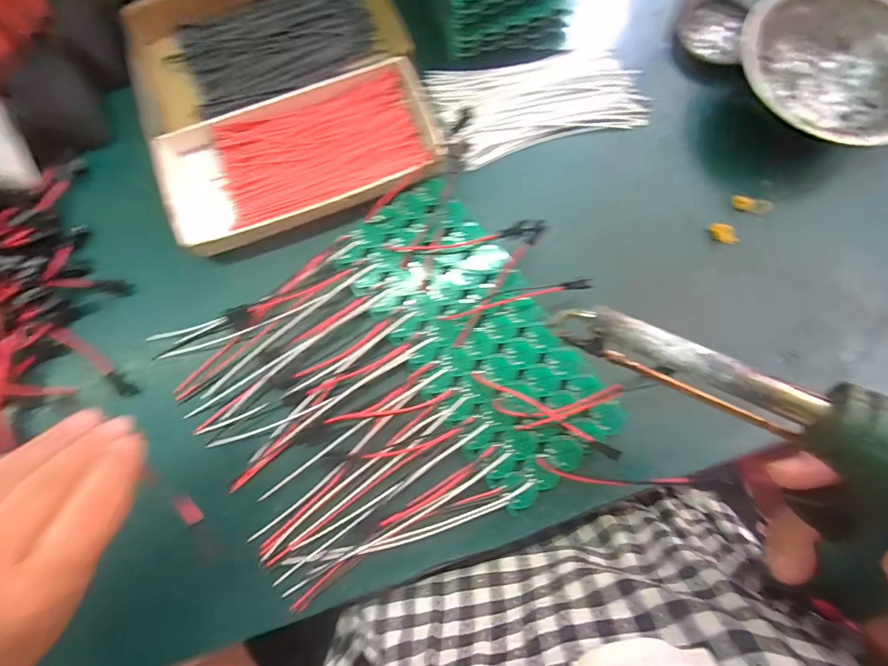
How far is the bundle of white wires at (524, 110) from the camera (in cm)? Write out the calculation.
Edge pixels: (440, 123), (637, 72)
Actual span: about 15.7 cm
Span in pixels = sqrt((637 - 440)^2 + (123 - 72)^2) = 203 px
Focal length: about 410 px
Distance = focal length * actual span / span in pixels = 410 * 15.7 / 203 = 31.7 cm
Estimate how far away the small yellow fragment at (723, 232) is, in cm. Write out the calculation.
Edge pixels: (707, 232), (736, 235)
Actual span: about 2.1 cm
Span in pixels = sqrt((736 - 707)^2 + (235 - 232)^2) = 29 px
Distance = focal length * actual span / span in pixels = 410 * 2.1 / 29 = 29.7 cm
